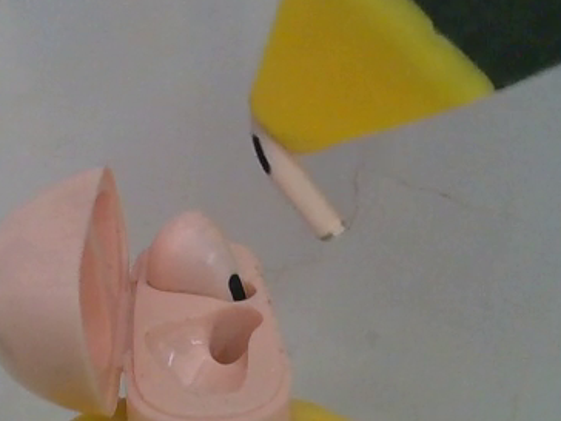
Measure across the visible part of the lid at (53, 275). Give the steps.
Physical size ≈ 2.8 cm
Edge pixels: (53, 187), (53, 400)
Size in the image = 400 - 187 = 213 px
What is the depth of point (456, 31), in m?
0.080
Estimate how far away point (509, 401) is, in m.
0.177
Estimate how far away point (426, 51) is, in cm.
8.2
